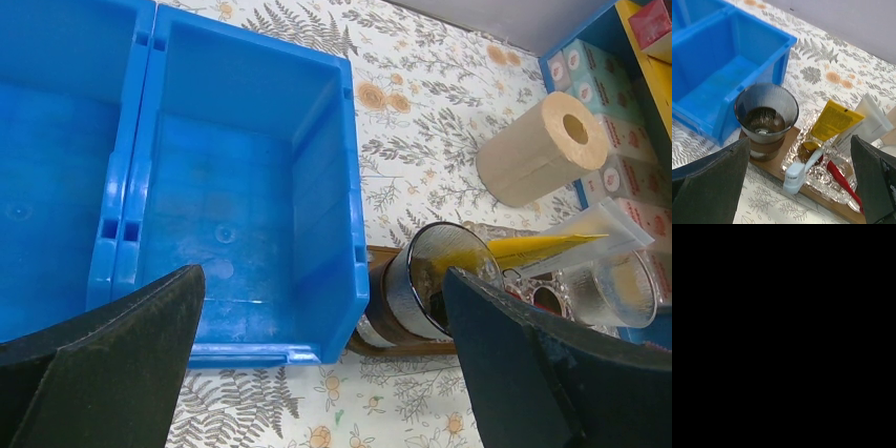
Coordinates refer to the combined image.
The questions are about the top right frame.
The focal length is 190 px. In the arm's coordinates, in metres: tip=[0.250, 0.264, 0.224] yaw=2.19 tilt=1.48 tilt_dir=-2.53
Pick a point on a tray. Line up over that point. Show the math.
Tray: at (775, 164)
Going straight down, the gripper lands at: (791, 164)
Error right in the image ≈ -0.013 m
Error up in the image ≈ 0.046 m
Image right, in the arm's axes = (cos(yaw), sin(yaw)) = (cos(2.19), sin(2.19)) = (-0.580, 0.814)
Image up, in the arm's axes = (-sin(yaw), cos(yaw)) = (-0.814, -0.580)
Move = error right × image right + error up × image up = -0.013 × (-0.580, 0.814) + 0.046 × (-0.814, -0.580) = (-0.030, -0.037) m
Goal = tip + move = (0.250, 0.264) + (-0.030, -0.037) = (0.220, 0.227) m
Length of the move = √((-0.030)² + (-0.037)²) = 0.048 m
Lined up to begin with (within 0.02 m)? 0.048 ≥ 0.02, so no
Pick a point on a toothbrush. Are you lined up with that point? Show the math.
Toothbrush: at (839, 181)
Going straight down, the gripper lands at: (791, 164)
Error right in the image ≈ 0.067 m
Error up in the image ≈ -0.001 m
Image right, in the arm's axes = (cos(yaw), sin(yaw)) = (cos(2.19), sin(2.19)) = (-0.580, 0.814)
Image up, in the arm's axes = (-sin(yaw), cos(yaw)) = (-0.814, -0.580)
Move = error right × image right + error up × image up = 0.067 × (-0.580, 0.814) + (-0.001) × (-0.814, -0.580) = (-0.038, 0.055) m
Goal = tip + move = (0.250, 0.264) + (-0.038, 0.055) = (0.212, 0.319) m
Length of the move = √((-0.038)² + 0.055²) = 0.067 m
Lined up (within 0.02 m)? 0.067 ≥ 0.02, so no
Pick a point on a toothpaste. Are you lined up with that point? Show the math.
Toothpaste: at (832, 120)
Going straight down, the gripper lands at: (791, 164)
Error right in the image ≈ 0.049 m
Error up in the image ≈ 0.061 m
Image right, in the arm's axes = (cos(yaw), sin(yaw)) = (cos(2.19), sin(2.19)) = (-0.580, 0.814)
Image up, in the arm's axes = (-sin(yaw), cos(yaw)) = (-0.814, -0.580)
Move = error right × image right + error up × image up = 0.049 × (-0.580, 0.814) + 0.061 × (-0.814, -0.580) = (-0.078, 0.005) m
Goal = tip + move = (0.250, 0.264) + (-0.078, 0.005) = (0.172, 0.269) m
Length of the move = √((-0.078)² + 0.005²) = 0.078 m
Lined up (within 0.02 m)? 0.078 ≥ 0.02, so no
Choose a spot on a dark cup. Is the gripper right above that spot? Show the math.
Dark cup: at (766, 115)
Going straight down, the gripper lands at: (791, 164)
Error right in the image ≈ -0.035 m
Error up in the image ≈ 0.102 m
Image right, in the arm's axes = (cos(yaw), sin(yaw)) = (cos(2.19), sin(2.19)) = (-0.580, 0.814)
Image up, in the arm's axes = (-sin(yaw), cos(yaw)) = (-0.814, -0.580)
Move = error right × image right + error up × image up = -0.035 × (-0.580, 0.814) + 0.102 × (-0.814, -0.580) = (-0.063, -0.088) m
Goal = tip + move = (0.250, 0.264) + (-0.063, -0.088) = (0.187, 0.176) m
Length of the move = √((-0.063)² + (-0.088)²) = 0.108 m
Lined up (within 0.02 m)? 0.108 ≥ 0.02, so no
